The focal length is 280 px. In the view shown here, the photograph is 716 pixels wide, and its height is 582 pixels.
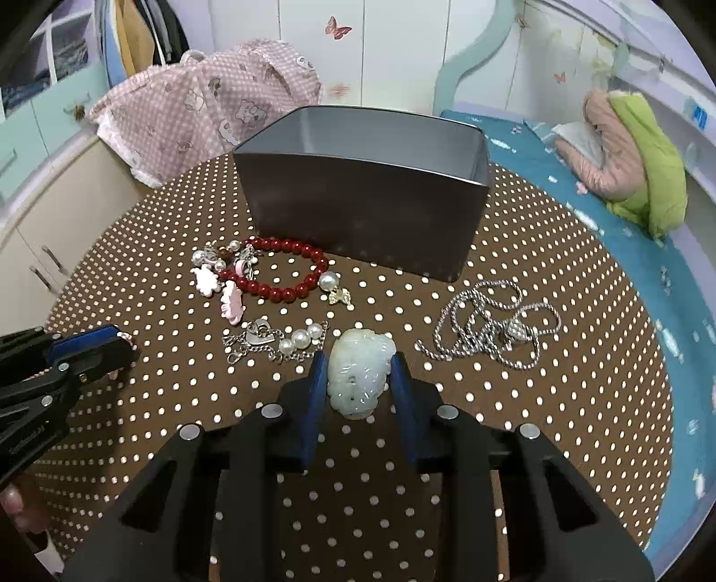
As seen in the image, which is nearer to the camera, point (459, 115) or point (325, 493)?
point (325, 493)

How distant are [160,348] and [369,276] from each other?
0.447 ft

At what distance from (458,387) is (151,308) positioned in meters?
0.194

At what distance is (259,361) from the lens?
13.1 centimetres

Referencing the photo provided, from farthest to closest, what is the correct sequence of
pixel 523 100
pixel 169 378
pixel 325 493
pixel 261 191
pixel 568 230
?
pixel 523 100
pixel 568 230
pixel 261 191
pixel 169 378
pixel 325 493

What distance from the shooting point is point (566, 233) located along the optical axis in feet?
0.630

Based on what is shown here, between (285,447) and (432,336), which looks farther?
(432,336)

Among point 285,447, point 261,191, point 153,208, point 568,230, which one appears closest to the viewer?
point 285,447

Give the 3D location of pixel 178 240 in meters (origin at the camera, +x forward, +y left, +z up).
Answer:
(0.190, 0.147, 0.042)

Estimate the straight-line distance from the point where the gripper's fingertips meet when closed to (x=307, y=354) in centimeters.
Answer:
2.7

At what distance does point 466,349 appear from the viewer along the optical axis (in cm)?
13.4

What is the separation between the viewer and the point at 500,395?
11.7 cm

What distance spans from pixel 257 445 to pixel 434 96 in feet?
5.020

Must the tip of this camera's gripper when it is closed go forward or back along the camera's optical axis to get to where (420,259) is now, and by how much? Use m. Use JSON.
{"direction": "forward", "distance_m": 0.023}

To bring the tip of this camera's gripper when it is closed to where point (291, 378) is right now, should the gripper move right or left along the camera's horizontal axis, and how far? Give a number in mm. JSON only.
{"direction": "left", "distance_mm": 33}

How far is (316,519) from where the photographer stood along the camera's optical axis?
3.38 inches

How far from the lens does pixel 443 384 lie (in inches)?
4.84

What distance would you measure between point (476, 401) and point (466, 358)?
23 mm

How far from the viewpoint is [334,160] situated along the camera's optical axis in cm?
12.0

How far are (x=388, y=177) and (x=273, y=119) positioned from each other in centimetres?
92.8

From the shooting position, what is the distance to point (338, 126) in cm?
18.9

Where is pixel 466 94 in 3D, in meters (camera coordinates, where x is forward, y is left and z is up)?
(1.074, -0.562, 1.014)

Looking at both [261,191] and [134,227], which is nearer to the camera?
[261,191]

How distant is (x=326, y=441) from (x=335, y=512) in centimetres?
3.3

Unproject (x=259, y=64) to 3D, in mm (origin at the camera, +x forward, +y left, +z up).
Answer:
(679, 345, 801)

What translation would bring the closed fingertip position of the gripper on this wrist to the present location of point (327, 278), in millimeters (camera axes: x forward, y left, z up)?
(22, 18, 44)

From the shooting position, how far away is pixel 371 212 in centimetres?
13.8
